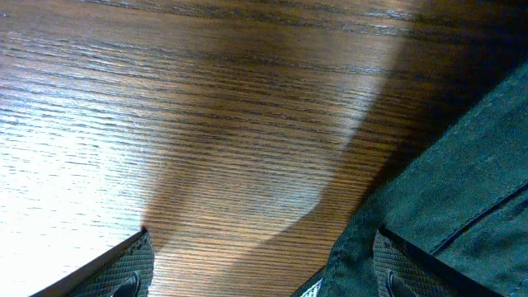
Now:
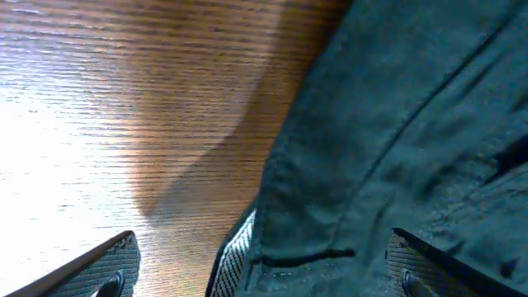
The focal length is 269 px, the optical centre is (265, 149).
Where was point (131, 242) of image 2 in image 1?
on the gripper
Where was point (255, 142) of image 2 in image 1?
[321, 242]
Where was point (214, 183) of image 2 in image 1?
[277, 271]
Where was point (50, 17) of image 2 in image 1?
[188, 146]
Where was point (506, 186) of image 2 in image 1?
out of view
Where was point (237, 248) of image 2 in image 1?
out of view
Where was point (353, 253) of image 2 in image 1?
out of view
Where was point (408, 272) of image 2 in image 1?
on the gripper
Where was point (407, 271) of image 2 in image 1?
on the gripper
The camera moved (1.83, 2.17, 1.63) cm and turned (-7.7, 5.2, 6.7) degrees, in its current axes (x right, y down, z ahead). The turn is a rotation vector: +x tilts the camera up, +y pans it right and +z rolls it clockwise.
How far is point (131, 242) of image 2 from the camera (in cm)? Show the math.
In image 1: it moves with the camera, so can't triangulate
Estimated depth ≈ 9.0 cm
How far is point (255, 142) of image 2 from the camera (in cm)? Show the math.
In image 1: (321, 242)
Lens distortion: small
Corrected for the turn = (321, 242) rotated by (7.7, -5.2, -6.7) degrees = (302, 197)
Parallax in y = 197 − 142 = 55 px
Pixels from centre = 197 − 149 = 48 px
Depth = (focal length × move down − pixels from centre × move ahead) / parallax = (269 × 2.17 − 48 × 1.63) / 55 = (583.73 − 78.24) / 55 = 505.49 / 55 = 9.2 cm
